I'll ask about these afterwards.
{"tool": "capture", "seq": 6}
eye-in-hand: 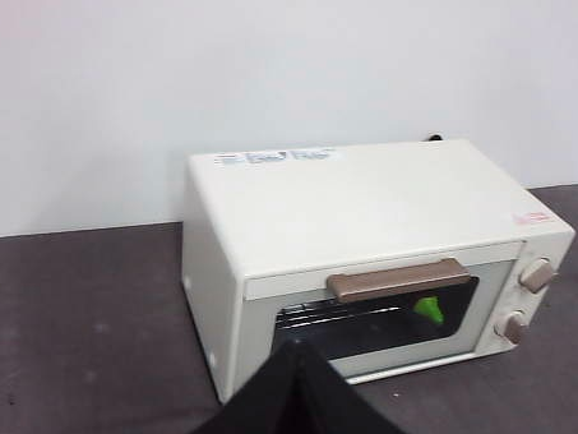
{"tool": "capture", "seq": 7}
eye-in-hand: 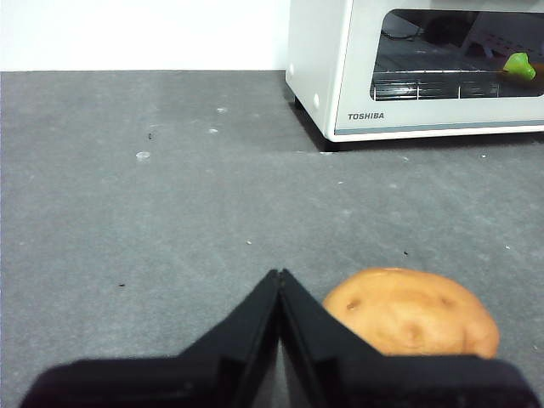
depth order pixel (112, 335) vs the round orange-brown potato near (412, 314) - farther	pixel (112, 335)
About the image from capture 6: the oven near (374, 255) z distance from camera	51 centimetres
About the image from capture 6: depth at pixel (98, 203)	82 centimetres
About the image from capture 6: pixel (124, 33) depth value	70 centimetres
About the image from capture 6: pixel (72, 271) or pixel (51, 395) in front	pixel (51, 395)
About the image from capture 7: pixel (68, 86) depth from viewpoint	60 centimetres
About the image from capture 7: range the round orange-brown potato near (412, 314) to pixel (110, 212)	26 centimetres
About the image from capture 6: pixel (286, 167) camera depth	62 centimetres
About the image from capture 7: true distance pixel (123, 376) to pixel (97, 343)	20 centimetres
